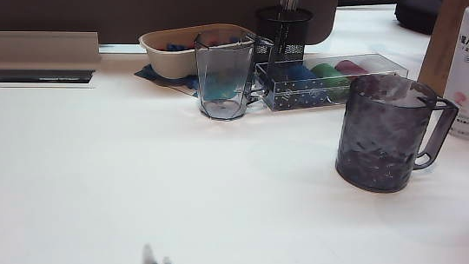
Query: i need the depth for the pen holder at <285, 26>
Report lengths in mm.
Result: Approximately 617 millimetres.
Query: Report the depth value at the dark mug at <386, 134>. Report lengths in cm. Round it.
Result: Approximately 37 centimetres.
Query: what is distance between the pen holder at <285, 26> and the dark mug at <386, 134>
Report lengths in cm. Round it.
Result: Approximately 30 centimetres.
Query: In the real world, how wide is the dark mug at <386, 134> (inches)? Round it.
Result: Approximately 4 inches.
